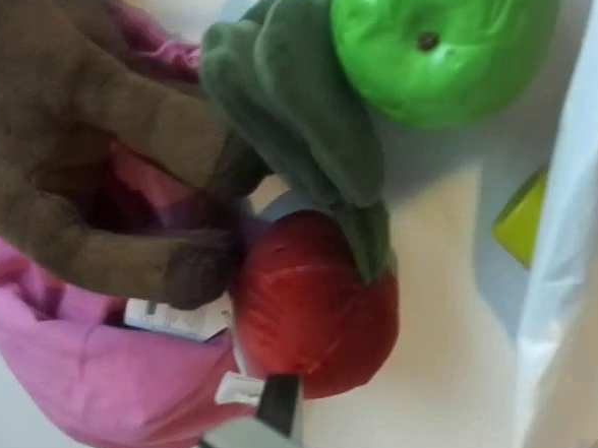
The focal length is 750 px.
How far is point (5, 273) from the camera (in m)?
0.375
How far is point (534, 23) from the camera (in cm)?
24.2
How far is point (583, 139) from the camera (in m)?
0.198
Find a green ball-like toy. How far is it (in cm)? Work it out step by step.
Pixel: (444, 6)
Edges: (332, 26), (553, 26)
Size in the image = 553 − 332 = 221 px
Actual size ≈ 7.4 cm
Depth = focal length × actual size ÷ size in the image = 750 × 7.4 ÷ 221 = 25.1 cm
